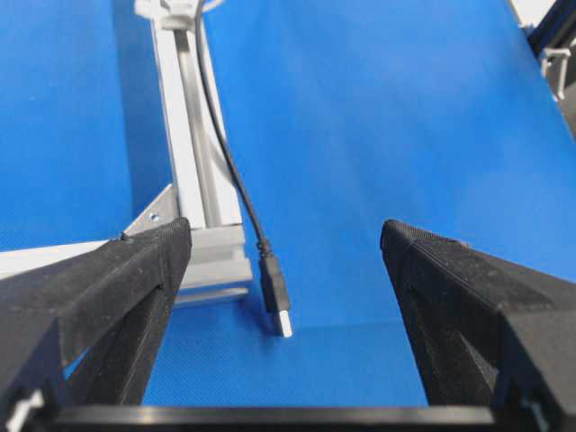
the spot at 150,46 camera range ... 37.0 cm
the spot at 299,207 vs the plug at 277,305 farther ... the spot at 299,207
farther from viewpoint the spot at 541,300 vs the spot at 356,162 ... the spot at 356,162
